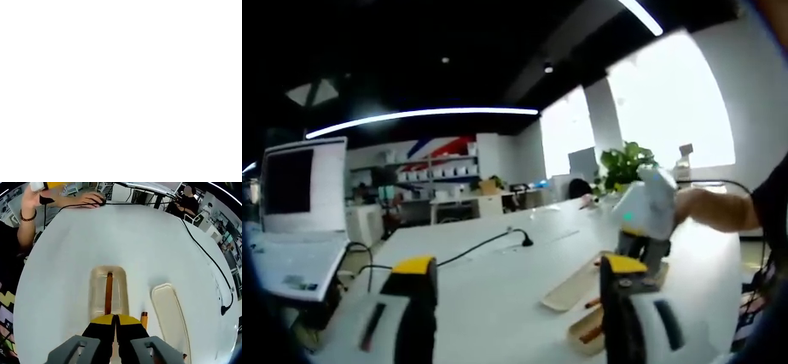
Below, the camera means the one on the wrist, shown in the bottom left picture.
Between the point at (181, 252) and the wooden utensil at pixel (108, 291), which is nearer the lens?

the wooden utensil at pixel (108, 291)

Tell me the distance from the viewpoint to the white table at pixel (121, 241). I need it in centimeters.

~20cm

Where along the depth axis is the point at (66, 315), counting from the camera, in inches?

~4in

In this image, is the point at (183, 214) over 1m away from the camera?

yes

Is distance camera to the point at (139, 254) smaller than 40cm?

yes

